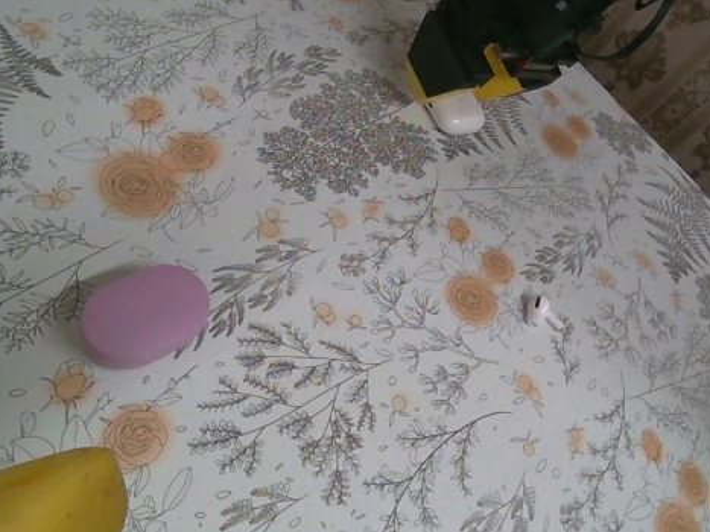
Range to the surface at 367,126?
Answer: The camera is 17.4 inches from the surface at 367,126.
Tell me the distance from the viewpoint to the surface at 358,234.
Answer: It's roughly 15.3 inches from the lens.
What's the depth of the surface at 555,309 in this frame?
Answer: About 16.7 inches from the camera.
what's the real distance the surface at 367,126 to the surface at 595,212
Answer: Estimated: 8.5 inches.
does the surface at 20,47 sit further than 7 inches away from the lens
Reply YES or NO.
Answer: YES
